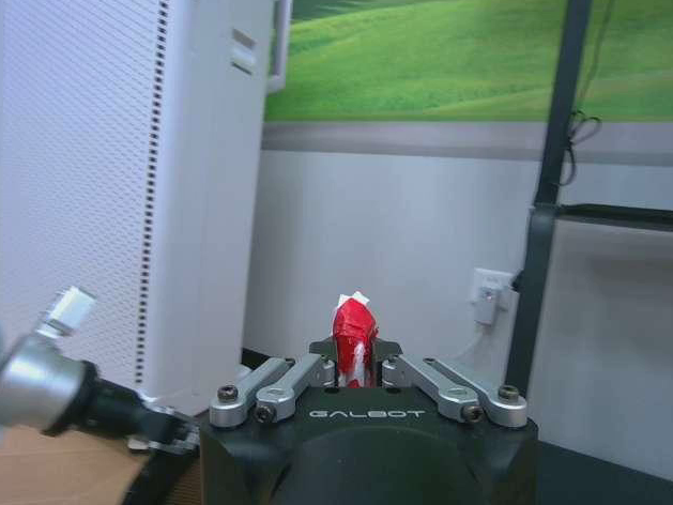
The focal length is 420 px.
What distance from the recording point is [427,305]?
3.421ft

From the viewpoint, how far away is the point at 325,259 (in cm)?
117.4

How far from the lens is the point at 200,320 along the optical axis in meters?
0.879

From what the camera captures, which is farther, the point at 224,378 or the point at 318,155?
the point at 318,155

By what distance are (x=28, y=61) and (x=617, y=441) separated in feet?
4.879

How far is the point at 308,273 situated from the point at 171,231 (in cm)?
49.4

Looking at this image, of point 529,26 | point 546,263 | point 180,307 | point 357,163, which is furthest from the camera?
point 357,163

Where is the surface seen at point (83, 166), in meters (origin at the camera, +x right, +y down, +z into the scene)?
(-0.498, -0.170, 0.817)

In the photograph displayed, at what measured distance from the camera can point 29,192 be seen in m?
0.909

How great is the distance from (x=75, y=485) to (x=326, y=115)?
99.7cm

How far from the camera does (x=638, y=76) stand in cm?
83.5

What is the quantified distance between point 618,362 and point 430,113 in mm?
686

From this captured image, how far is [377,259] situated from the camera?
1.102 m

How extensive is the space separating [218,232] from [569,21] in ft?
2.565

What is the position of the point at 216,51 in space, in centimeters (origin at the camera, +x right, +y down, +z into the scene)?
(-23.1, -38.7, 80.5)

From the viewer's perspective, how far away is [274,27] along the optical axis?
1.206 metres

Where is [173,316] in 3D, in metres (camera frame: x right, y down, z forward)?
(-0.317, 0.125, 0.810)

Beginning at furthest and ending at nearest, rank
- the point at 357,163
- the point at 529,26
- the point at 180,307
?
1. the point at 357,163
2. the point at 529,26
3. the point at 180,307

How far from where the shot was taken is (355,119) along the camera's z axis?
1119mm

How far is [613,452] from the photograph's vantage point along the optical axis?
2.845 feet

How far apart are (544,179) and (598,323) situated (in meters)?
0.340

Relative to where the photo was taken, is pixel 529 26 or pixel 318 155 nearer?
pixel 529 26

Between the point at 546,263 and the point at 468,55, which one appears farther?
the point at 468,55
